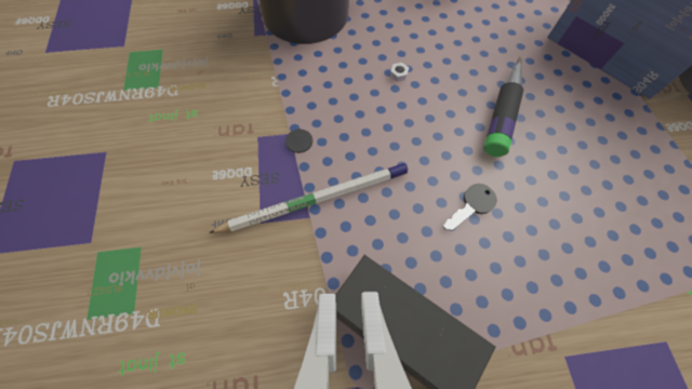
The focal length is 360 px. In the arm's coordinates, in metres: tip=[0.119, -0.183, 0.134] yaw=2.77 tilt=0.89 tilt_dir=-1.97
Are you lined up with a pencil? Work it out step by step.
Pencil: pixel (311, 199)
Where the gripper would land if it went straight down: (347, 310)
Error right in the picture ≈ -0.020 m
Error up in the picture ≈ 0.076 m
Picture right, in the arm's axes = (cos(yaw), sin(yaw)) = (cos(2.77), sin(2.77)) = (-0.932, 0.363)
Picture up, in the arm's axes = (-sin(yaw), cos(yaw)) = (-0.363, -0.932)
Move = error right × picture right + error up × picture up = -0.020 × (-0.932, 0.363) + 0.076 × (-0.363, -0.932) = (-0.009, -0.078) m
New position = tip + move = (0.119, -0.183) + (-0.009, -0.078) = (0.110, -0.261) m
Distance to move = √((-0.009)² + (-0.078)²) = 0.079 m
Lined up (within 0.02 m)? 0.079 ≥ 0.02, so no
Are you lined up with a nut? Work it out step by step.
Nut: pixel (399, 68)
Where the gripper would land if it went straight down: (347, 310)
Error right in the picture ≈ 0.051 m
Error up in the picture ≈ 0.193 m
Picture right, in the arm's axes = (cos(yaw), sin(yaw)) = (cos(2.77), sin(2.77)) = (-0.932, 0.363)
Picture up, in the arm's axes = (-sin(yaw), cos(yaw)) = (-0.363, -0.932)
Move = error right × picture right + error up × picture up = 0.051 × (-0.932, 0.363) + 0.193 × (-0.363, -0.932) = (-0.118, -0.161) m
New position = tip + move = (0.119, -0.183) + (-0.118, -0.161) = (0.001, -0.344) m
Distance to move = √((-0.118)² + (-0.161)²) = 0.200 m
Lined up (within 0.02 m)? 0.200 ≥ 0.02, so no
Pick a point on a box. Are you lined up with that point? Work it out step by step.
Box: pixel (629, 39)
Where the gripper would land if it went straight down: (347, 310)
Error right in the picture ≈ 0.222 m
Error up in the picture ≈ 0.188 m
Picture right, in the arm's axes = (cos(yaw), sin(yaw)) = (cos(2.77), sin(2.77)) = (-0.932, 0.363)
Picture up, in the arm's axes = (-sin(yaw), cos(yaw)) = (-0.363, -0.932)
Move = error right × picture right + error up × picture up = 0.222 × (-0.932, 0.363) + 0.188 × (-0.363, -0.932) = (-0.275, -0.095) m
New position = tip + move = (0.119, -0.183) + (-0.275, -0.095) = (-0.156, -0.278) m
Distance to move = √((-0.275)² + (-0.095)²) = 0.291 m
Lined up (within 0.02 m)? 0.291 ≥ 0.02, so no
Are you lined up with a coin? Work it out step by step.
Coin: pixel (298, 141)
Where the gripper would land if it went straight down: (347, 310)
Error right in the picture ≈ -0.030 m
Error up in the picture ≈ 0.126 m
Picture right, in the arm's axes = (cos(yaw), sin(yaw)) = (cos(2.77), sin(2.77)) = (-0.932, 0.363)
Picture up, in the arm's axes = (-sin(yaw), cos(yaw)) = (-0.363, -0.932)
Move = error right × picture right + error up × picture up = -0.030 × (-0.932, 0.363) + 0.126 × (-0.363, -0.932) = (-0.018, -0.128) m
New position = tip + move = (0.119, -0.183) + (-0.018, -0.128) = (0.101, -0.311) m
Distance to move = √((-0.018)² + (-0.128)²) = 0.129 m
Lined up (within 0.02 m)? 0.129 ≥ 0.02, so no
